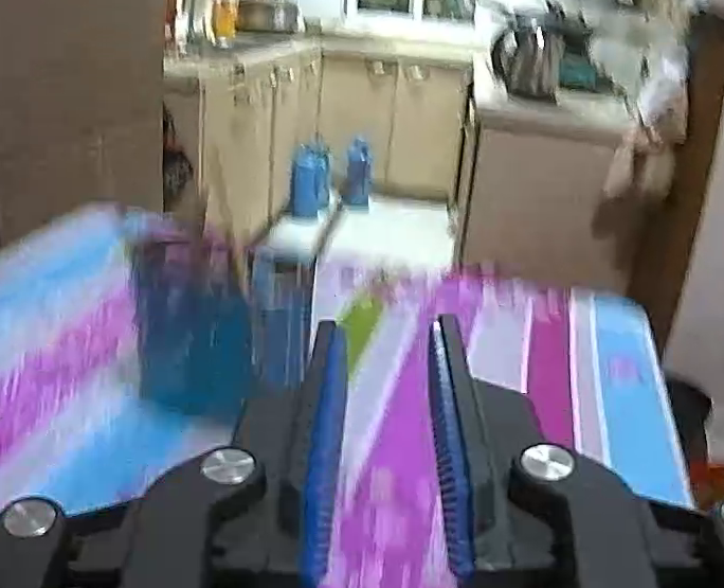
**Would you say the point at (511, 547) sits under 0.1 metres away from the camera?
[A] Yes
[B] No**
A

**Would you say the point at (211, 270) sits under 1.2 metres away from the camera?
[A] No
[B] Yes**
B

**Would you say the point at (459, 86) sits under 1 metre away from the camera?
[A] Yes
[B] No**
B

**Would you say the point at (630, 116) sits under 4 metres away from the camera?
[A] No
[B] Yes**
B

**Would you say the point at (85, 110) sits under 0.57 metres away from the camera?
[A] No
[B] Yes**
A

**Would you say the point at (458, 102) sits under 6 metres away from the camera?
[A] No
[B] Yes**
B

